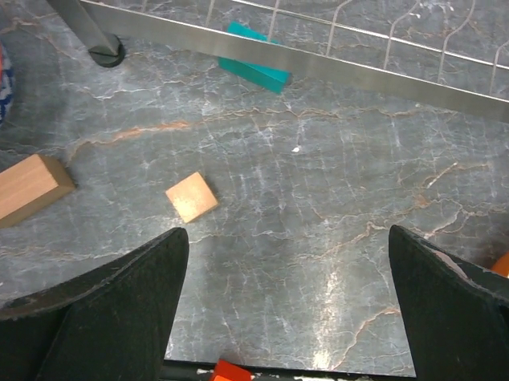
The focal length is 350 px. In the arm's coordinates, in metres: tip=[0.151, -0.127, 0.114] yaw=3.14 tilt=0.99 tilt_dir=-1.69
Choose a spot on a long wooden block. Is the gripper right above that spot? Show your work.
Long wooden block: at (16, 191)
Where the gripper would land: (264, 232)
Error right in the picture ≈ -0.154 m
Error up in the picture ≈ 0.028 m
Picture right, in the arm's axes = (cos(yaw), sin(yaw)) = (cos(3.14), sin(3.14)) = (-1.000, 0.002)
Picture up, in the arm's axes = (-sin(yaw), cos(yaw)) = (-0.002, -1.000)
Move = error right · picture right + error up · picture up = -0.154 · (-1.000, 0.002) + 0.028 · (-0.002, -1.000) = (0.154, -0.028) m
Goal = tip + move = (0.151, -0.127) + (0.154, -0.028) = (0.305, -0.155) m
Distance to move = √(0.154² + (-0.028)²) = 0.157 m
Lined up (within 0.02 m)? 0.157 ≥ 0.02, so no
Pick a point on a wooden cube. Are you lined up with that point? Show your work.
Wooden cube: at (192, 196)
Where the gripper would land: (264, 232)
Error right in the picture ≈ -0.049 m
Error up in the picture ≈ 0.025 m
Picture right, in the arm's axes = (cos(yaw), sin(yaw)) = (cos(3.14), sin(3.14)) = (-1.000, 0.002)
Picture up, in the arm's axes = (-sin(yaw), cos(yaw)) = (-0.002, -1.000)
Move = error right · picture right + error up · picture up = -0.049 · (-1.000, 0.002) + 0.025 · (-0.002, -1.000) = (0.049, -0.025) m
Goal = tip + move = (0.151, -0.127) + (0.049, -0.025) = (0.200, -0.152) m
Distance to move = √(0.049² + (-0.025)²) = 0.055 m
Lined up (within 0.02 m)? 0.055 ≥ 0.02, so no
